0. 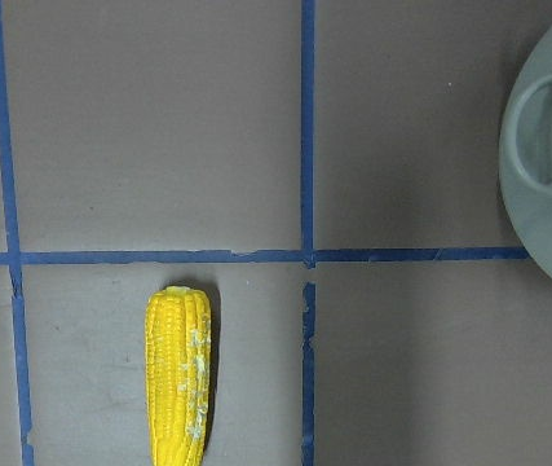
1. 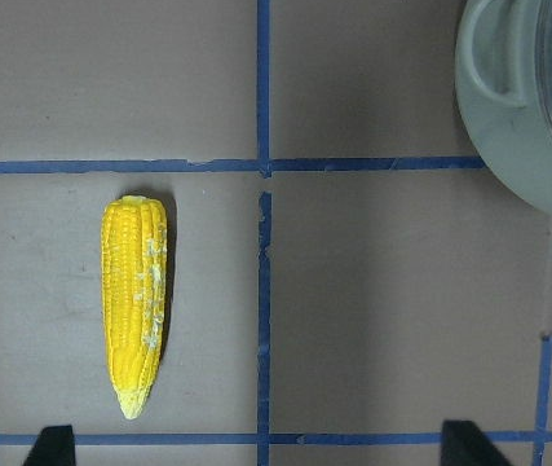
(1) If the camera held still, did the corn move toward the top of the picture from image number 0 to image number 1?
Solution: Yes
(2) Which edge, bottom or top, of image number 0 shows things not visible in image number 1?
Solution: Top
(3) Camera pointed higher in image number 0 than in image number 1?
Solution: Yes
